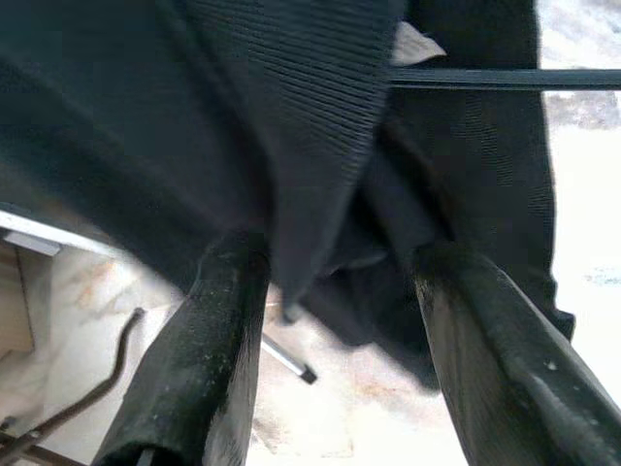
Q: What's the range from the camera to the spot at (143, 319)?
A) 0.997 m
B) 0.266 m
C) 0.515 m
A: A) 0.997 m
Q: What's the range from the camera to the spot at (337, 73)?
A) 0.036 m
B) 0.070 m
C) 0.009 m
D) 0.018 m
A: B) 0.070 m
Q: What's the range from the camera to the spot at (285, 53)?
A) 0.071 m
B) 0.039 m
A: A) 0.071 m
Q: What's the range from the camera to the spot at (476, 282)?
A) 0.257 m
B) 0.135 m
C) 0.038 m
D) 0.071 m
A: D) 0.071 m
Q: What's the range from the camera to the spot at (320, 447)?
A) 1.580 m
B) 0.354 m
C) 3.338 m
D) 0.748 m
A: D) 0.748 m
